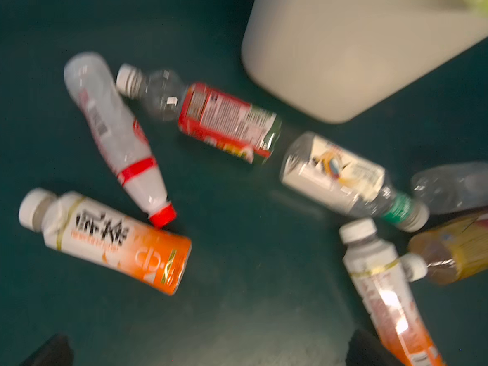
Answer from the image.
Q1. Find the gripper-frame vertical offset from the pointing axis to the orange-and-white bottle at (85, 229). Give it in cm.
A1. 8.7 down

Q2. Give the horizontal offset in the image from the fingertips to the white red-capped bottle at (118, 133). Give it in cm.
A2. 9.9 left

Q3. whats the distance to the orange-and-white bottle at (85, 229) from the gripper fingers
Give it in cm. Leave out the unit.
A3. 23.3

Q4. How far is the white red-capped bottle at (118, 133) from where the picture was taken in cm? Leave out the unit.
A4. 31.5

